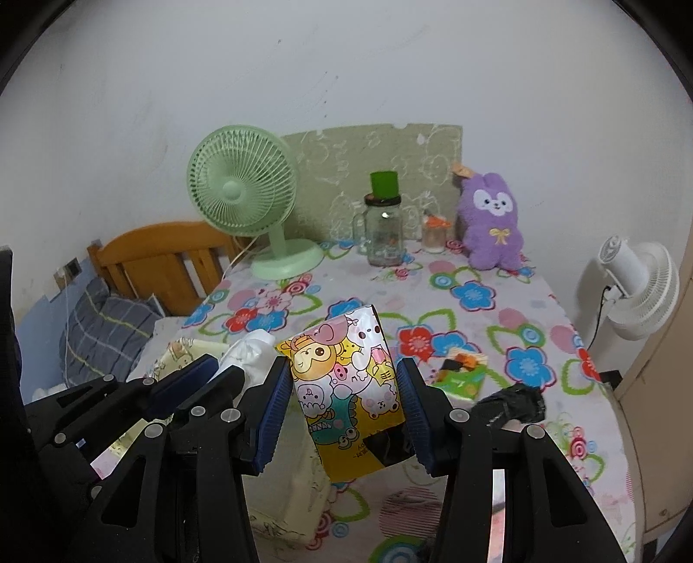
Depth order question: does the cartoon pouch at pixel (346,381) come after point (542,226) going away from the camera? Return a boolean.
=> false
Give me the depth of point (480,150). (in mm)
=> Looks like 468 millimeters.
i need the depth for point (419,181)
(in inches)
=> Looks like 21.4 inches.
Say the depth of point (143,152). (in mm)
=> 565 millimeters from the camera.
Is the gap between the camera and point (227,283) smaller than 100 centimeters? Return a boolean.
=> true
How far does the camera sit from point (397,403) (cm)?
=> Point (397,403) sits about 10.5 centimeters away.
